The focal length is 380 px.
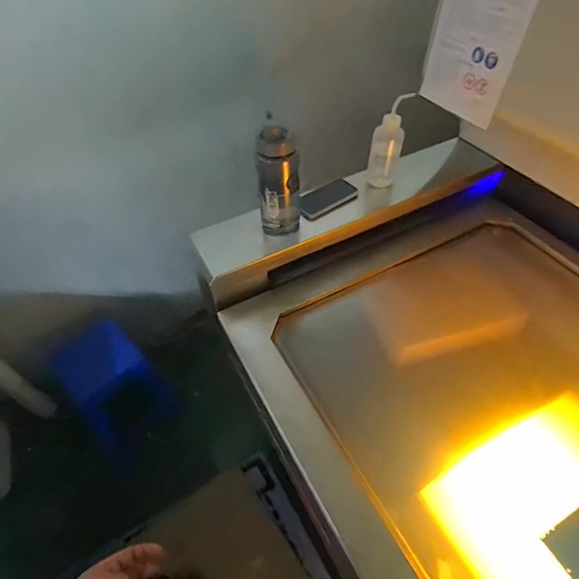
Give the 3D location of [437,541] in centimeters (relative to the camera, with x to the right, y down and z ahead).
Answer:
(29.1, 49.4, 74.1)

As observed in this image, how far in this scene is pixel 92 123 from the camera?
1.250m

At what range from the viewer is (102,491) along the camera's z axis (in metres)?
1.660

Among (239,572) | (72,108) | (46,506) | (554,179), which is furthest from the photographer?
(46,506)

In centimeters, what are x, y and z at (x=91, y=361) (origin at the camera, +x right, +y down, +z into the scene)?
(-92.9, 33.6, 176.7)

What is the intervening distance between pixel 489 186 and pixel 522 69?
29.4cm

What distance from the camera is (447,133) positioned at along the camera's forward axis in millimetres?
1149

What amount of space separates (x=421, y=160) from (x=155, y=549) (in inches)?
45.55

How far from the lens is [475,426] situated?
2.880 feet

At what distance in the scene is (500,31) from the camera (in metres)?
0.729

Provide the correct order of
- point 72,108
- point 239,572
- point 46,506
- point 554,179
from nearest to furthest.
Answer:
point 554,179 → point 72,108 → point 239,572 → point 46,506

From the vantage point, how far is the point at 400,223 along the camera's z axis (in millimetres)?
1045

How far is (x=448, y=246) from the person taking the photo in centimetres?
105.2

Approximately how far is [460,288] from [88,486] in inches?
67.99

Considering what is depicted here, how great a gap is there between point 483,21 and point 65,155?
1.241 meters

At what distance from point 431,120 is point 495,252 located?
0.417 meters

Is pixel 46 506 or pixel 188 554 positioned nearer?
pixel 188 554

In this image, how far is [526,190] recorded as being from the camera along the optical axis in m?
1.069

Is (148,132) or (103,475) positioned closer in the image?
(148,132)

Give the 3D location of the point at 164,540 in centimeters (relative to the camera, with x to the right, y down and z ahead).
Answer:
(-47.4, 95.0, 142.7)

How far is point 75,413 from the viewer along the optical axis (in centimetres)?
176.3

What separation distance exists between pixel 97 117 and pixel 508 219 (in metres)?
1.321

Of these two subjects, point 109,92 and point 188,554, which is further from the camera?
point 188,554
